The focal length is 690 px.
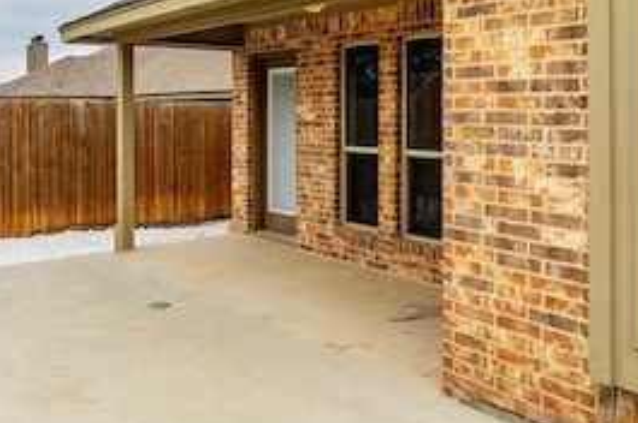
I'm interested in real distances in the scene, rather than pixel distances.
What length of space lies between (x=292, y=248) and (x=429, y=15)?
10.1 ft

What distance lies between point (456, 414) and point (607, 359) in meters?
0.85

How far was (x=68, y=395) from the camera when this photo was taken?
12.4 ft

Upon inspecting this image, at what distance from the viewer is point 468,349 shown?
12.9 ft

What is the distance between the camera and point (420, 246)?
6.65 m

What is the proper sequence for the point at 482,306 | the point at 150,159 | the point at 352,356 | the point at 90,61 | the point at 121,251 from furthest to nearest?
the point at 90,61 > the point at 150,159 > the point at 121,251 > the point at 352,356 > the point at 482,306

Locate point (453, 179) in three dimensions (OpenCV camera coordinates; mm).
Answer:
(692, -197, 3875)

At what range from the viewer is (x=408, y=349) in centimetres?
481

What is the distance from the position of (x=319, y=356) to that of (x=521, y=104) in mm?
2043

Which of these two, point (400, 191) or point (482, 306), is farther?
point (400, 191)

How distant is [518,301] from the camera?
3.65m

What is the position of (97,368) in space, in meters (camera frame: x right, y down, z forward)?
(-1.37, 0.95, 4.19)

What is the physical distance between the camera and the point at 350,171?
7404 mm

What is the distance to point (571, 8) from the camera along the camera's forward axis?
10.7ft

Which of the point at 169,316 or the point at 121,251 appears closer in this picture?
the point at 169,316

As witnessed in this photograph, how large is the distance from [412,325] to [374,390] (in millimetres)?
1324

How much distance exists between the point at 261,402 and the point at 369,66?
4226 millimetres

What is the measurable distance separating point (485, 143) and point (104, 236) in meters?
6.98

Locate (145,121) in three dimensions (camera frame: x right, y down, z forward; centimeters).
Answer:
(-268, -139, 1019)

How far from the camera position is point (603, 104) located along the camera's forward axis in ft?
10.4

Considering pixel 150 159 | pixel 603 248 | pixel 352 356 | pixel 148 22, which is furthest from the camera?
pixel 150 159

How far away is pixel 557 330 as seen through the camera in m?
3.52

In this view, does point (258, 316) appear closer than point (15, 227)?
Yes
